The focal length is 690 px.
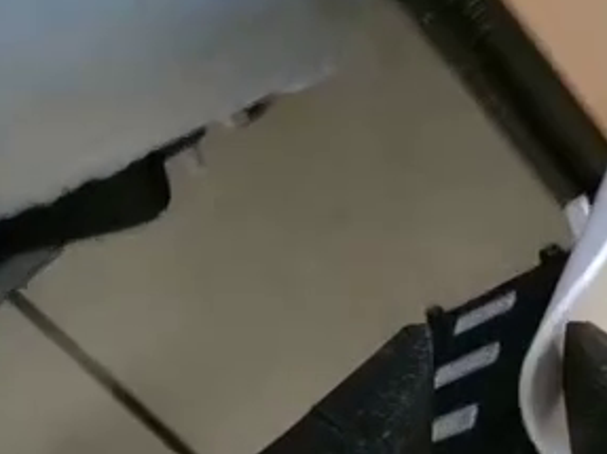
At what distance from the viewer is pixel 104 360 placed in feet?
5.604

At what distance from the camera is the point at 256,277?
1.334 metres

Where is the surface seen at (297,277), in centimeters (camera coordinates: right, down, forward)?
(-0.6, 9.3, 129.1)

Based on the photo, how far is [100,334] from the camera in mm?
1658

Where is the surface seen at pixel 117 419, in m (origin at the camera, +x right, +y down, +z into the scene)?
(-0.434, 0.463, 1.761)

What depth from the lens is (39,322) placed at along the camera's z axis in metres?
1.699

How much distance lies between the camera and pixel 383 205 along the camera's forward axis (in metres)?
1.111

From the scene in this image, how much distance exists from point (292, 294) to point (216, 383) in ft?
1.253

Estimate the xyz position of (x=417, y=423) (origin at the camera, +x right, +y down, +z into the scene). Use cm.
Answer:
(1.3, 2.3, 7.9)

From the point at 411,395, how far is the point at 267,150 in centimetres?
108.6

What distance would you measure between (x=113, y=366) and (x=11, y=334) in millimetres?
236

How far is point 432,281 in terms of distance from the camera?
1.157 m

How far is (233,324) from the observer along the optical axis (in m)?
1.441

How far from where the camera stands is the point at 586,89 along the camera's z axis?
154 millimetres

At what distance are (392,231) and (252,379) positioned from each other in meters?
0.563

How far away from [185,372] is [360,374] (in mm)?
1569

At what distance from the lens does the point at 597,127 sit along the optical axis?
157 millimetres

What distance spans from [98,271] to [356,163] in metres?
0.687
